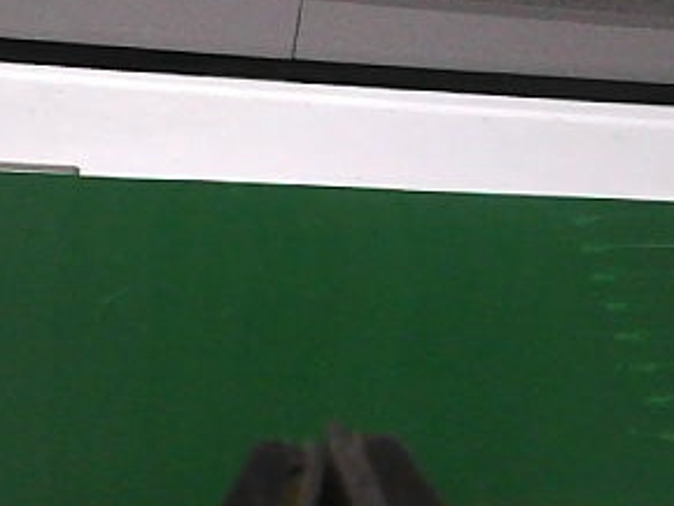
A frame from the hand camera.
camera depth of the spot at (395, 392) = 359 millimetres
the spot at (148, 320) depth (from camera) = 368 millimetres
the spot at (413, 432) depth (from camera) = 347 millimetres
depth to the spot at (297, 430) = 342 millimetres
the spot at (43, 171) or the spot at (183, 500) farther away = The spot at (43, 171)
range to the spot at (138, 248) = 394 millimetres
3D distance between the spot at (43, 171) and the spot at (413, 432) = 170 millimetres
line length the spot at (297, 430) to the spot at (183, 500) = 42 millimetres
